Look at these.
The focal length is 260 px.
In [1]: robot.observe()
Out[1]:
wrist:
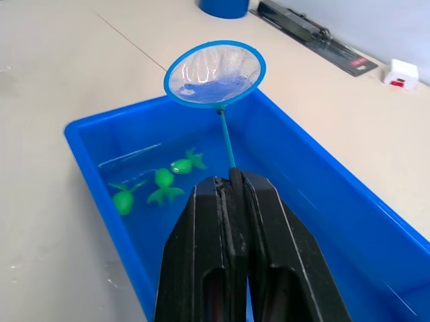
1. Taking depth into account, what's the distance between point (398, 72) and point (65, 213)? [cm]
58.1
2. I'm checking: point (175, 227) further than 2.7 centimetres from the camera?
Yes.
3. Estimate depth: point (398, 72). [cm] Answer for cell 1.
48.7
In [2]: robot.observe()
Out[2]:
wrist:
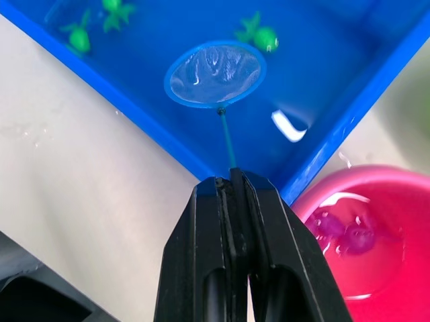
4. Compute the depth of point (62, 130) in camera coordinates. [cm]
24.4
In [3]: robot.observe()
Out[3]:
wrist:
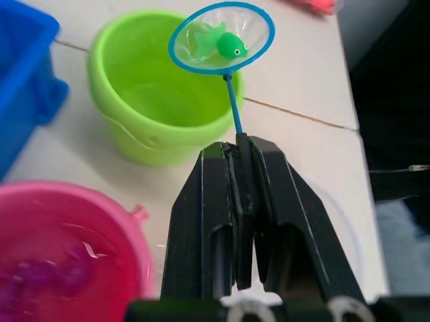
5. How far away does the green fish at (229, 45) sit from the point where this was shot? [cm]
17.5
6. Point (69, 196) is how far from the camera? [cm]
14.8
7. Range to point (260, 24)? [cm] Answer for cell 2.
21.8
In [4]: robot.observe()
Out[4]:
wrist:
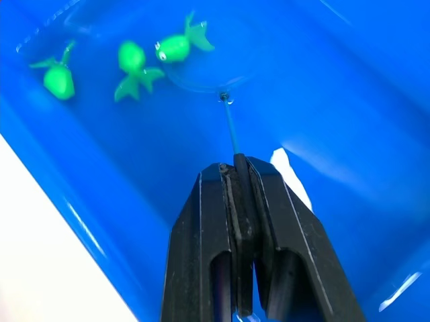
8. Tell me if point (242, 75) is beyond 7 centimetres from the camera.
Yes.
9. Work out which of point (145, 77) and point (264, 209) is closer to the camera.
point (264, 209)
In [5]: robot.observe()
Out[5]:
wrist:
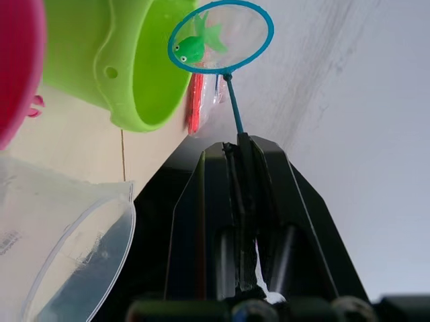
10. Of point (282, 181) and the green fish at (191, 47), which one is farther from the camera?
green fish at (191, 47)
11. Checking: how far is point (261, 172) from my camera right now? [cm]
7.0
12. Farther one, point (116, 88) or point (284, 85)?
point (284, 85)
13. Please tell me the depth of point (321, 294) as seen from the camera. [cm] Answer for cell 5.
6.0
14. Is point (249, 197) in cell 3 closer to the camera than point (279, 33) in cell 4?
Yes.
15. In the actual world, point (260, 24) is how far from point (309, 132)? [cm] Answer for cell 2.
10.0
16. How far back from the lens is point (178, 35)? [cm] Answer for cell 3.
18.5
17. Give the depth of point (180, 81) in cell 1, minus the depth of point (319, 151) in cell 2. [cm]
4.2
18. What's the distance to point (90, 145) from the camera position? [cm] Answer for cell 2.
23.7
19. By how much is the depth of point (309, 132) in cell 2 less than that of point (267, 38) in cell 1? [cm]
36.7
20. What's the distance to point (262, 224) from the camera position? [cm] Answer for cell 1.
6.4
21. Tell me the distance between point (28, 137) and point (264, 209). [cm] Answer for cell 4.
11.4
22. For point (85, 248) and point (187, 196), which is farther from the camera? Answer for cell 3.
point (85, 248)
